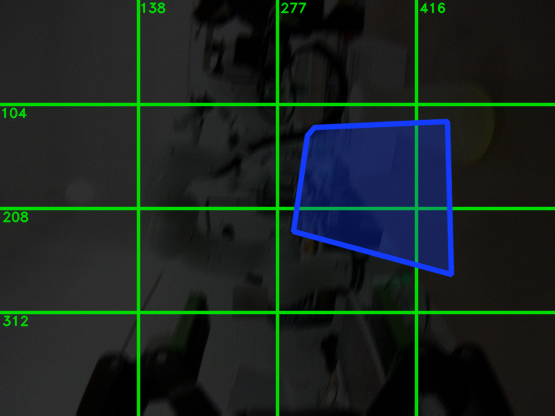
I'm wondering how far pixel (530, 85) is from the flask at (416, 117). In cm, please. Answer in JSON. {"result_cm": 14.3}
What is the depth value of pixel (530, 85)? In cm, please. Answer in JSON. {"result_cm": 23.2}
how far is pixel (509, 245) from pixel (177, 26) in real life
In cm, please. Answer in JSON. {"result_cm": 468.9}
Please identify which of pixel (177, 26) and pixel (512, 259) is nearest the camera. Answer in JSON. {"result": "pixel (512, 259)"}
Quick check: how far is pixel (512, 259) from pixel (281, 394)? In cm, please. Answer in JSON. {"result_cm": 105.2}
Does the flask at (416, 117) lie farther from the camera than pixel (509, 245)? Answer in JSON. {"result": true}
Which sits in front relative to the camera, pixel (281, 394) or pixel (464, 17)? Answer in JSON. {"result": "pixel (464, 17)"}
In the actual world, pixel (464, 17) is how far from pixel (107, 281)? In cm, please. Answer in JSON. {"result_cm": 390.6}
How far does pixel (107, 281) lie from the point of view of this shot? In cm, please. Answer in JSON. {"result_cm": 329.5}
